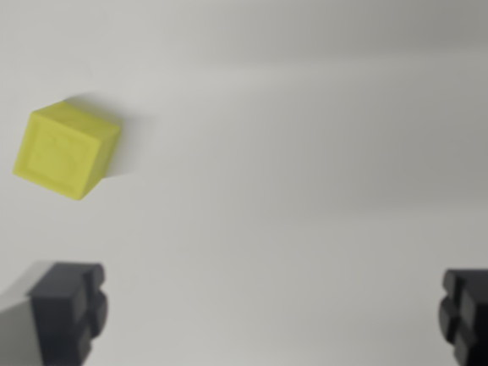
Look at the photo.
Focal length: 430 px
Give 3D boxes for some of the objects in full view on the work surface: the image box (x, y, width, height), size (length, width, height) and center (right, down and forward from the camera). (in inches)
1. yellow cube block: [14, 102, 107, 98]; [2.3, 2.2, 2.1]; [-5.5, -1.2, 14.4] in

